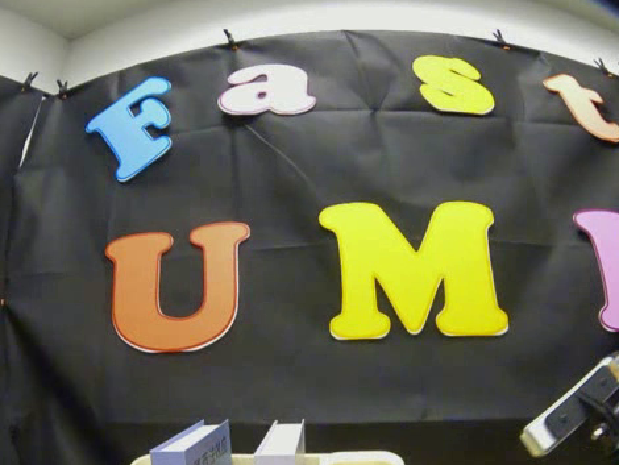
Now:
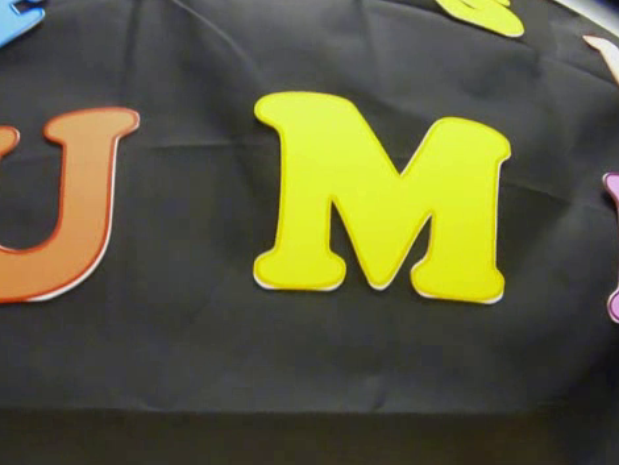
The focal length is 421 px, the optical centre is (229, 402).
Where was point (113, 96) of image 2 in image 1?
[230, 212]
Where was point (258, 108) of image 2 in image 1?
[321, 218]
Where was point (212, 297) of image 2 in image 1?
[304, 345]
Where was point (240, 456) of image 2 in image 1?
hidden
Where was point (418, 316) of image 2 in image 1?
[446, 348]
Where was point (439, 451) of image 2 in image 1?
[484, 457]
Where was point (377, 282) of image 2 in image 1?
[413, 329]
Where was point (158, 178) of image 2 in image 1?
[265, 269]
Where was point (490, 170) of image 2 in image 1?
[480, 236]
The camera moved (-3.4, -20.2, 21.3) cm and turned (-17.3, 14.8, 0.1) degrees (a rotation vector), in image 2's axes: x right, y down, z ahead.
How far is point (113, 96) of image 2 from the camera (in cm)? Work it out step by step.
In image 1: (230, 212)
Lens distortion: too large to triangulate
Depth ~ 37.5 cm
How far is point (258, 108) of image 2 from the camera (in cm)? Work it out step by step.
In image 1: (321, 218)
Lens distortion: too large to triangulate
Depth ~ 38.7 cm
